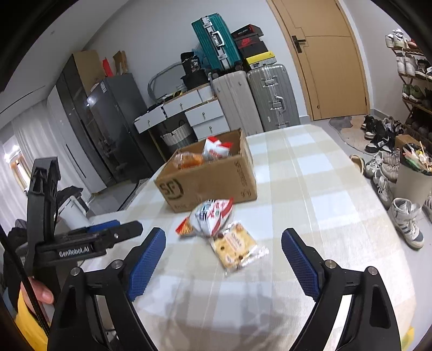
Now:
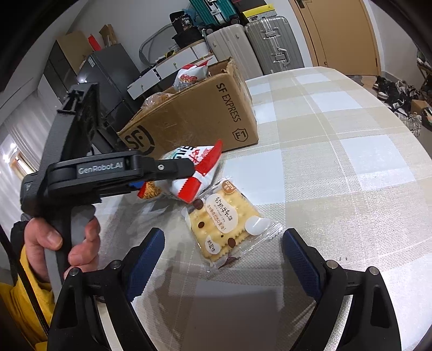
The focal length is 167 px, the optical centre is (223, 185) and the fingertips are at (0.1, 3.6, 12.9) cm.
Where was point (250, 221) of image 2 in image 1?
[252, 247]
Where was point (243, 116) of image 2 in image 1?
[248, 182]
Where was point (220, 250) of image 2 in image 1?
[233, 262]
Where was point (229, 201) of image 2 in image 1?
[240, 235]
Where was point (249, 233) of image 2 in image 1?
[251, 254]
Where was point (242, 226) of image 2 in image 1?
[247, 249]
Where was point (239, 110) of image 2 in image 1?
[246, 178]
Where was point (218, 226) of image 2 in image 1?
[233, 248]
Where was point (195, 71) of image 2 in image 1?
[221, 150]
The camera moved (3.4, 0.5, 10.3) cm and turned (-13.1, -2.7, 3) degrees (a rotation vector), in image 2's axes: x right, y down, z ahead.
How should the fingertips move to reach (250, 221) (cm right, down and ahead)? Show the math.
Match in image 1: (252, 247)
Lens distortion: too large to triangulate
Depth by eye ≈ 12.5 cm
Right of the camera = (x - centre x) × depth / focal length = (250 - 223) × 12.5 / 167 = 2.0 cm
Down from the camera = (y - centre y) × depth / focal length = (221 - 185) × 12.5 / 167 = 2.7 cm
From the fingertips = (right, down, depth) - fingertips = (2.0, 2.7, 12.5) - (0.1, 3.6, 12.9) = (1.9, -0.9, -0.4) cm
If I closed now, would that point be between the fingertips? maybe
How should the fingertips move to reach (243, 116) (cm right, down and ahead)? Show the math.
Match in image 1: (248, 182)
Lens distortion: too large to triangulate
Depth by eye ≈ 16.9 cm
Right of the camera ≈ 2.2 cm
Down from the camera ≈ -7.5 cm
From the fingertips = (right, down, depth) - fingertips = (2.2, -7.5, 16.9) - (0.1, 3.6, 12.9) = (2.1, -11.1, 4.0) cm
If I closed now, would that point be between the fingertips? no
